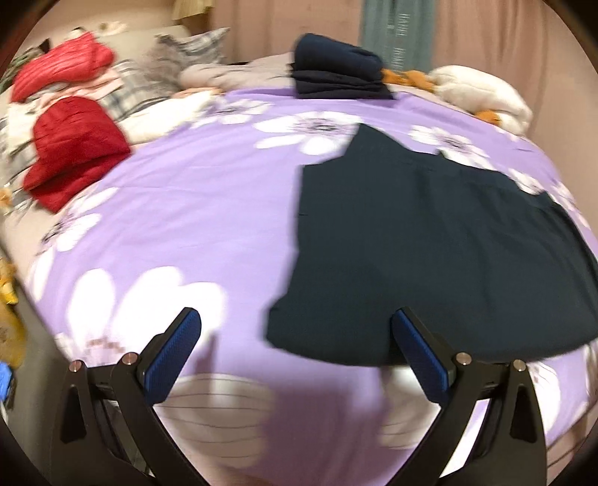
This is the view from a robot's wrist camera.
Q1. Please identify which of point (x=407, y=165) and point (x=133, y=271) is nearest the camera.
A1. point (x=133, y=271)

Q2. Work out how far point (x=172, y=85) is from the camera's viewpoint. Measure in centimeters.
A2. 66 centimeters

Q3. Where along the depth axis is point (x=217, y=346), counting from the camera? Measure in centimeters.
A3. 13 centimeters

